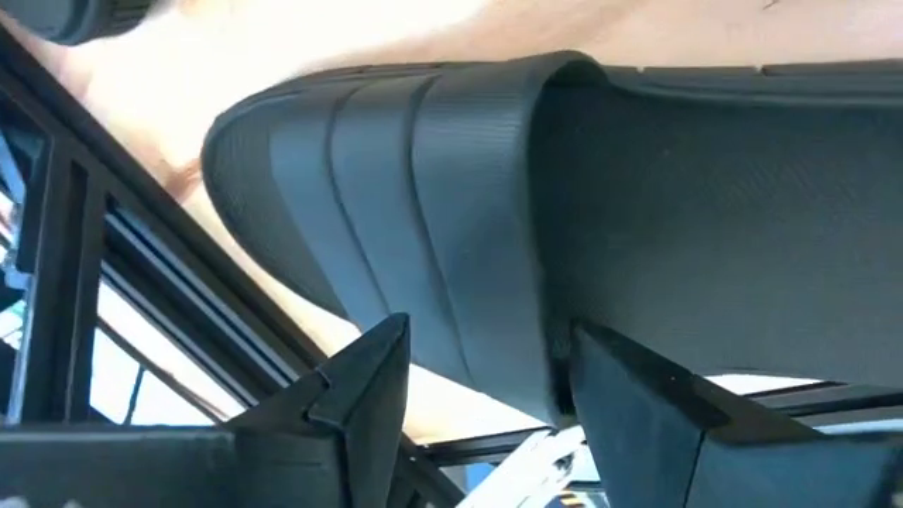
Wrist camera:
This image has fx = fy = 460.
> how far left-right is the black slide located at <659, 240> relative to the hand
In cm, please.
It's 5.3 cm right.
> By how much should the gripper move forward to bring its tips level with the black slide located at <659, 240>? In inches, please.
That'd be 1.5 in.
